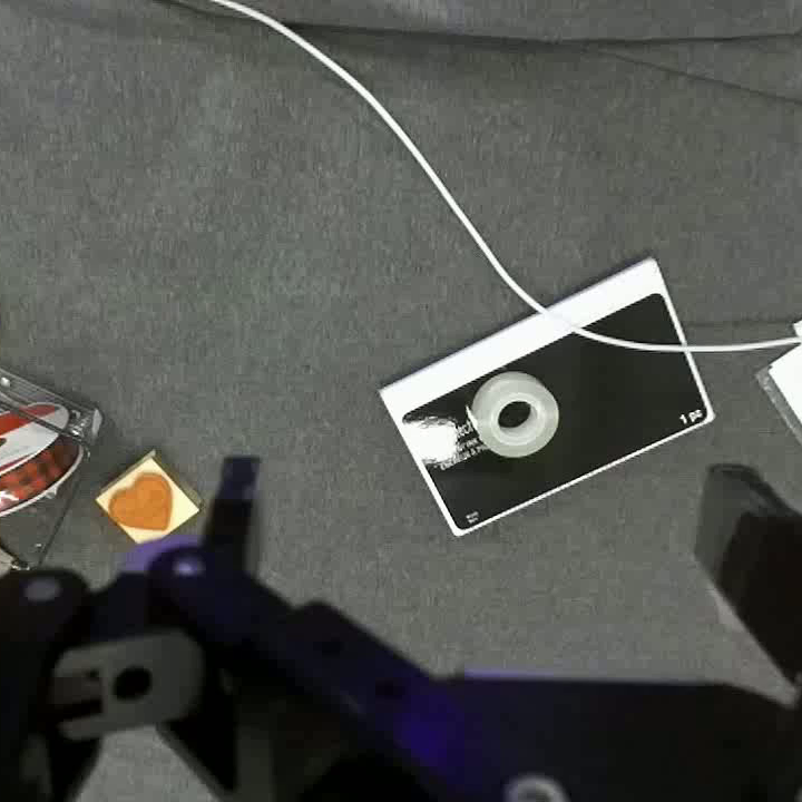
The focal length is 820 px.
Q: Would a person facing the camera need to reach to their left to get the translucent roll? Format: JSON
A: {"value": "yes"}
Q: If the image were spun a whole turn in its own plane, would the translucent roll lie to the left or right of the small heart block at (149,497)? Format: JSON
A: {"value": "right"}
